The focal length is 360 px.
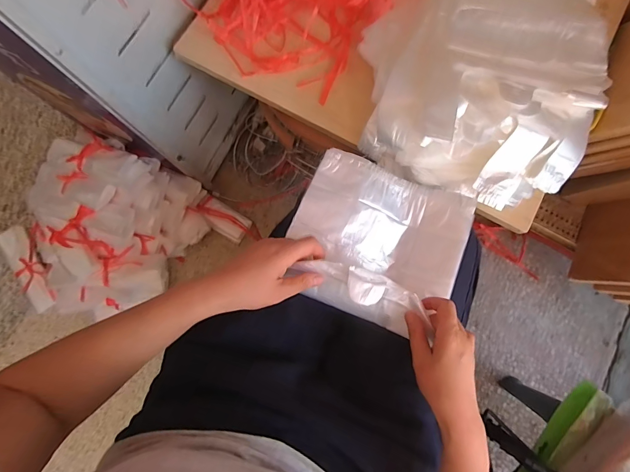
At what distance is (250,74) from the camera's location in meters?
0.603

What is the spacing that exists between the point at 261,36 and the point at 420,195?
389 mm

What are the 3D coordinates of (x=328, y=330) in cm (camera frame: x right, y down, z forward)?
(2.3, 13.8, 52.2)

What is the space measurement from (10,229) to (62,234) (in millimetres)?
229

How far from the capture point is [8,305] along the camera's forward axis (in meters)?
0.977

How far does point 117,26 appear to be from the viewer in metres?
0.562

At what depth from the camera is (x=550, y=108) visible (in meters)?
0.451

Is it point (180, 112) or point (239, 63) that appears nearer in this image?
point (239, 63)

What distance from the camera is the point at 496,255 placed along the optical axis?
899 millimetres

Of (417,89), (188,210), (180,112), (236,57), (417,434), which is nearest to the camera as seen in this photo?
(417,434)

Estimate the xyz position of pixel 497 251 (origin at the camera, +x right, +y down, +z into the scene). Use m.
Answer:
(0.488, 0.041, 0.900)

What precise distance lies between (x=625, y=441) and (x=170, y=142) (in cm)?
94.3

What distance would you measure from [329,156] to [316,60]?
223mm

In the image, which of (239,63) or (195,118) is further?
(195,118)

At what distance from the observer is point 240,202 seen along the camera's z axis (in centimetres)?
97.7

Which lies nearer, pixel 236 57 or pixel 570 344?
pixel 236 57

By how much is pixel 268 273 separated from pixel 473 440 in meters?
0.268

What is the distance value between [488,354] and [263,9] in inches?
34.68

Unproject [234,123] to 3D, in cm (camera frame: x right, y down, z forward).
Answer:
(-20.8, -30.1, 97.8)

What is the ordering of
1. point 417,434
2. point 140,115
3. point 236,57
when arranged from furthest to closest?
point 140,115, point 236,57, point 417,434

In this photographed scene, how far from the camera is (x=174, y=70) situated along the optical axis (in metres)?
0.705

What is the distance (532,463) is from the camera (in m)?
0.451

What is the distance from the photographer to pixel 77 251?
865 millimetres
